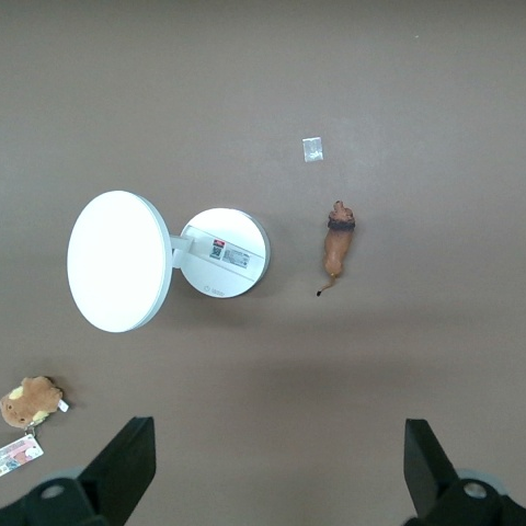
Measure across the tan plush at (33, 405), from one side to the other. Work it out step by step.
Real span ≈ 5.7 cm
Edges: (17, 388), (44, 418)
Span in the image = √((44 - 17)² + (418 - 388)²) = 40 px
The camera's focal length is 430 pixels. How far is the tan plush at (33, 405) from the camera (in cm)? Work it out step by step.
Depth = focal length · real span / span in the image = 430 · 5.7 / 40 = 61.3 cm
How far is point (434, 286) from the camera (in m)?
0.571
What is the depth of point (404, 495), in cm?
60.4
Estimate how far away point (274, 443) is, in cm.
60.9
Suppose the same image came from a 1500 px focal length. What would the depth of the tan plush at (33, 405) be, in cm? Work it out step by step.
Depth = focal length · real span / span in the image = 1500 · 5.7 / 40 = 213.8 cm
